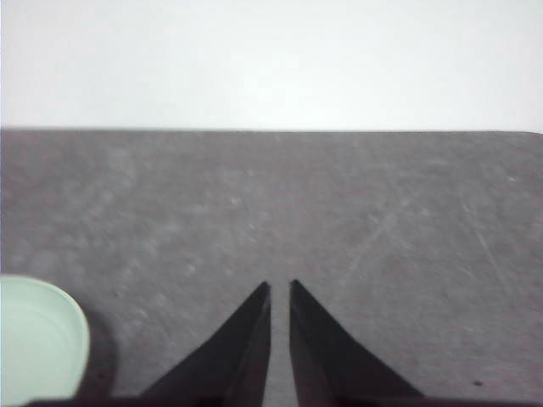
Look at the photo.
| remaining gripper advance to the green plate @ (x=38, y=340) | 0.116 m |
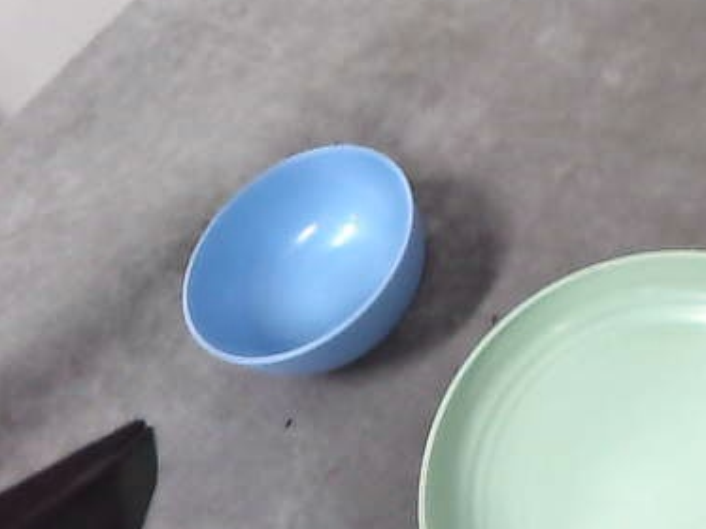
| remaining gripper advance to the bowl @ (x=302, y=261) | 0.356 m |
